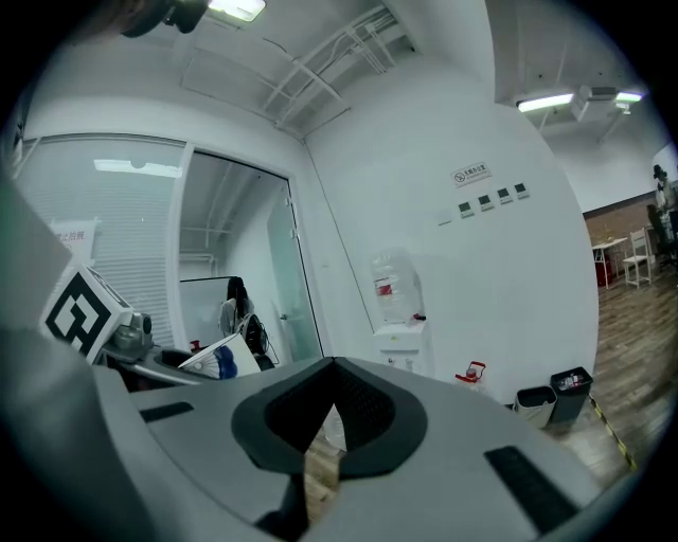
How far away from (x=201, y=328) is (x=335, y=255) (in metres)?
2.311

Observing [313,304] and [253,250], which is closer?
[313,304]

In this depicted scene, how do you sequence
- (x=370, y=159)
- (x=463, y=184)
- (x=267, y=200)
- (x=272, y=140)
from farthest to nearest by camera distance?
(x=267, y=200), (x=272, y=140), (x=370, y=159), (x=463, y=184)

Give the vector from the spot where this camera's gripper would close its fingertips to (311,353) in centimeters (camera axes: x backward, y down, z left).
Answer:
(-126.4, 67.7, 23.1)

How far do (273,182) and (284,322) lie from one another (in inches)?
66.04

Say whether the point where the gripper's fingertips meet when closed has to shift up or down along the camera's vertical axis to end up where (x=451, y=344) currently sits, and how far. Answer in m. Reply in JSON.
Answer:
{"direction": "down", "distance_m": 0.442}

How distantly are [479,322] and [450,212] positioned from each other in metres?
0.754

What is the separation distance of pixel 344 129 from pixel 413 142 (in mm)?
827

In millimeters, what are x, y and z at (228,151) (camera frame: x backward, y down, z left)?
(-1111, -1144, 1029)

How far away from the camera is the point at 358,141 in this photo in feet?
4.245

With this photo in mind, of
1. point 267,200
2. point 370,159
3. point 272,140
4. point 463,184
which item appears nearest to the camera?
point 463,184

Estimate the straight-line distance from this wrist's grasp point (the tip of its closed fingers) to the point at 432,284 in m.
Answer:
1.121

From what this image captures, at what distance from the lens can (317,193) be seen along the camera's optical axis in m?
1.635

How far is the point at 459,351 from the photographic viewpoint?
0.887m

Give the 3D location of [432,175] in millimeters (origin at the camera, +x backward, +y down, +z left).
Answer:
(-951, -711, -684)

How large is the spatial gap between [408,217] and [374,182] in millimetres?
440

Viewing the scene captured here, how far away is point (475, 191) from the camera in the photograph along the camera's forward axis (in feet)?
2.602

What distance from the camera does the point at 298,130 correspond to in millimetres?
1716

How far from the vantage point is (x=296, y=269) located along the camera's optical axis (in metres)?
1.447

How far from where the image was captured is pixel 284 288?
1633 mm

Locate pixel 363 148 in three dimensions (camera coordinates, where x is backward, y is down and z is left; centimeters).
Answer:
(-126.9, -117.1, -24.3)

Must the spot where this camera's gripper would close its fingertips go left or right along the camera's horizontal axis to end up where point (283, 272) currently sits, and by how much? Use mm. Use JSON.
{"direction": "left", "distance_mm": 565}

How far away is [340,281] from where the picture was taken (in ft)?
4.892

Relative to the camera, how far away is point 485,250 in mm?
791

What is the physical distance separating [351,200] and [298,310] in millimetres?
1142

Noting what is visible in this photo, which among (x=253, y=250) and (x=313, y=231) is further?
(x=253, y=250)

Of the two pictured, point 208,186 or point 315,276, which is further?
point 208,186
